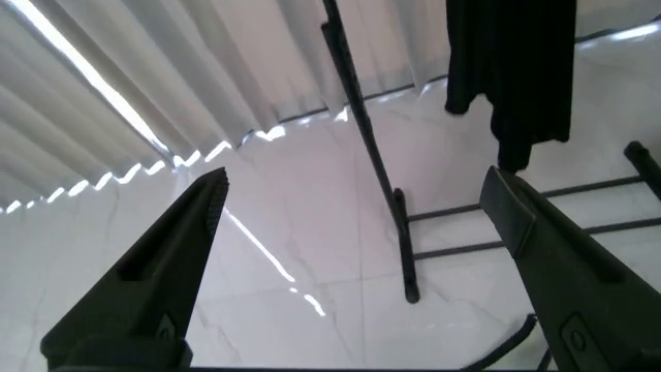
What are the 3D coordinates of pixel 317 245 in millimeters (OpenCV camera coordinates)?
(-41, 215, 1226)

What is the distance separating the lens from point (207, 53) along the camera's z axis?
1.42m

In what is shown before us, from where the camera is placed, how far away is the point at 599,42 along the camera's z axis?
1332 mm

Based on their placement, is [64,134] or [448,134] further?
[64,134]

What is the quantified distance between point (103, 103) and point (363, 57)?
1.19 meters

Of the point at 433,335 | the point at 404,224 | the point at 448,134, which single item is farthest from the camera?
the point at 448,134

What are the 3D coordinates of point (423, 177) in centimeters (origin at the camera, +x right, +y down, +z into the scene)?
(35.7, -3.5, 125.6)

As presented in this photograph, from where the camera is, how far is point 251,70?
1.53 m

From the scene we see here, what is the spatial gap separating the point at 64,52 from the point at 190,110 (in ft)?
1.67

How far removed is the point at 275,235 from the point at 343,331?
0.47m

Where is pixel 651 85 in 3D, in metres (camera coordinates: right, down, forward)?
(1.115, -0.350, 1.146)

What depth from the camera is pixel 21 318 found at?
1.47 m

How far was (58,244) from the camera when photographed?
171.6cm

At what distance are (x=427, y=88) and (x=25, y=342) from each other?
2.04 meters

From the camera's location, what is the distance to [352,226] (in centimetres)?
122.6

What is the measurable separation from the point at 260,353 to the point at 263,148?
3.161 feet

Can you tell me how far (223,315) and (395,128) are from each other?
1008mm

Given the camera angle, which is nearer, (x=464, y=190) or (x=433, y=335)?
(x=433, y=335)

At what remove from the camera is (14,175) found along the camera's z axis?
6.131 ft

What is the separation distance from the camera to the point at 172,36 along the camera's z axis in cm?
134.5

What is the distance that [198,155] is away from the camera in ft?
5.80

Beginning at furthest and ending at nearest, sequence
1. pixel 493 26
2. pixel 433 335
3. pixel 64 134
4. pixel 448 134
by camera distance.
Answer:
pixel 64 134
pixel 448 134
pixel 433 335
pixel 493 26

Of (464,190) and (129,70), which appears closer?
(464,190)
